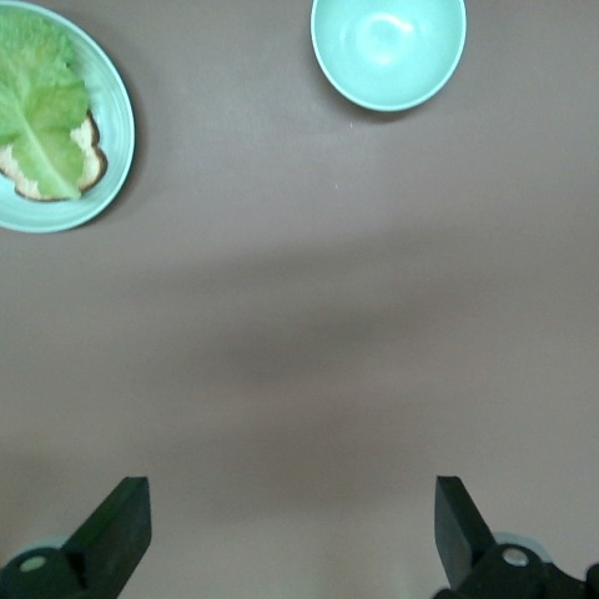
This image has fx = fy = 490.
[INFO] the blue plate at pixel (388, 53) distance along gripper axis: 13 inches
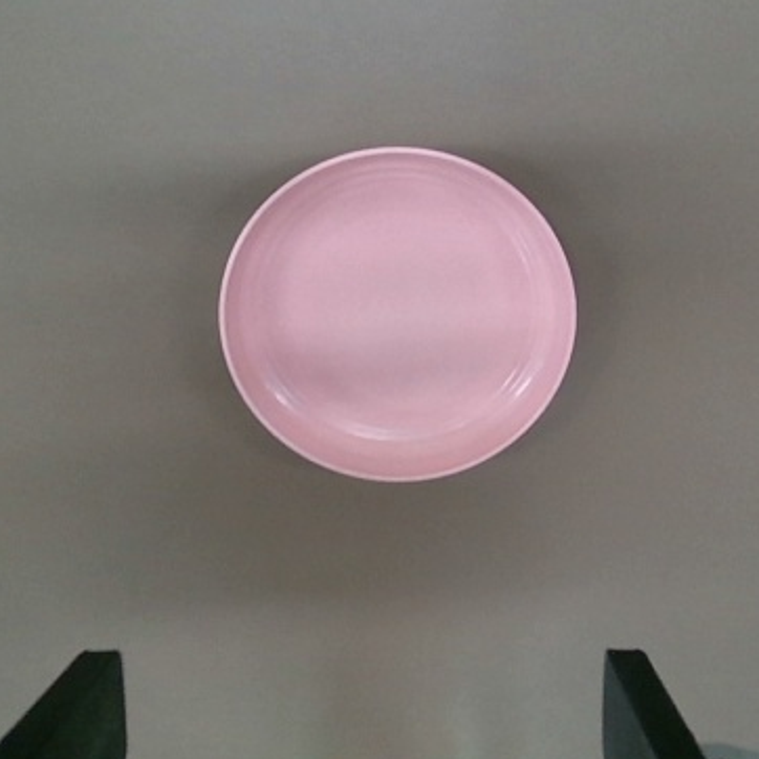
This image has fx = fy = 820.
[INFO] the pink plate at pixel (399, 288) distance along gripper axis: 12 inches
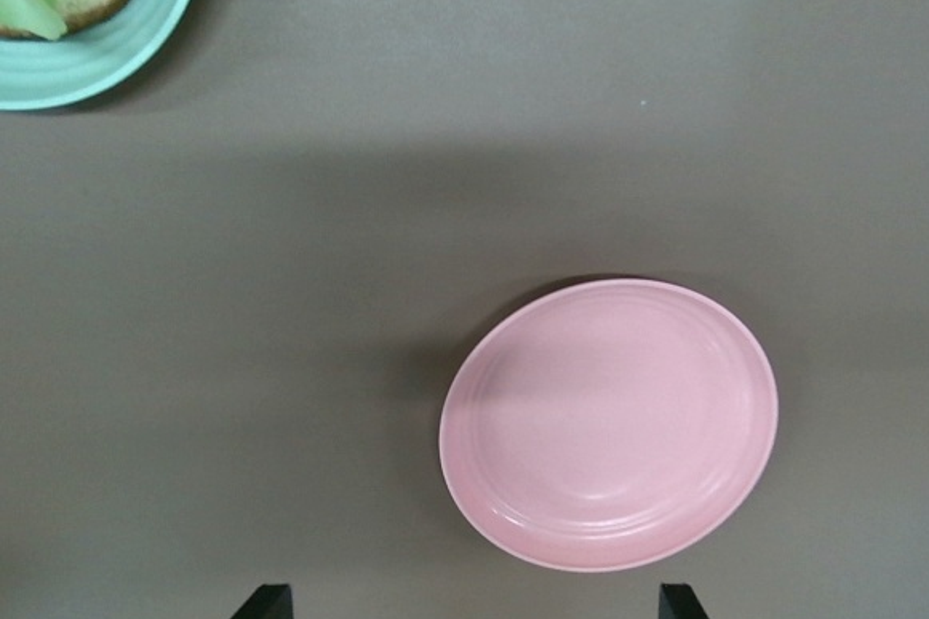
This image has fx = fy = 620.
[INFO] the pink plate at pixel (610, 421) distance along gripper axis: 9 inches
